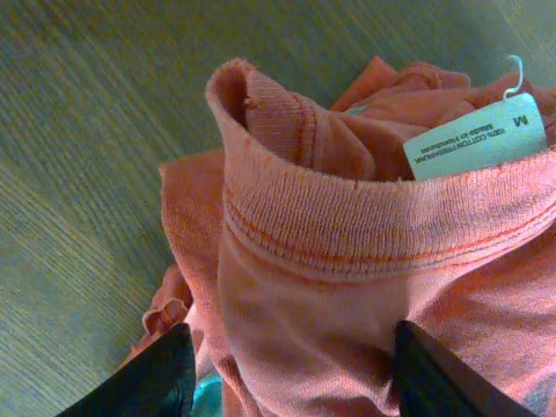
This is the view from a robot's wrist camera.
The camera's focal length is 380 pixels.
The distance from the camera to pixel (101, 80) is 19.1cm.
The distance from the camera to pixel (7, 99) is 18.1cm.
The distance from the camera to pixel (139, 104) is 19.4cm.
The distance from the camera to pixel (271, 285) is 8.8cm.
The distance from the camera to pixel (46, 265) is 18.3cm.
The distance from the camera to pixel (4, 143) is 18.0cm.
